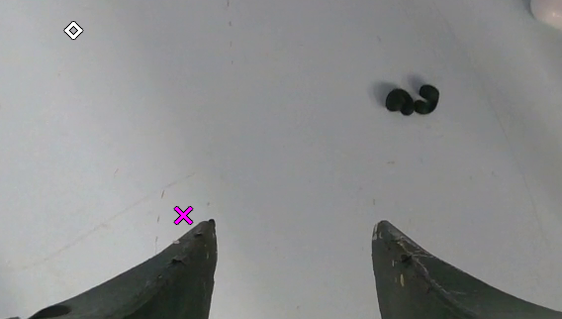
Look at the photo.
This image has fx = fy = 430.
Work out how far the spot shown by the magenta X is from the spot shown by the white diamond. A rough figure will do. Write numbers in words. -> sixteen centimetres
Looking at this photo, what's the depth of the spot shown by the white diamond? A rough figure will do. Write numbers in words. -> thirty-two centimetres
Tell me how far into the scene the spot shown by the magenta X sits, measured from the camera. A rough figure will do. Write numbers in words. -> thirty-three centimetres
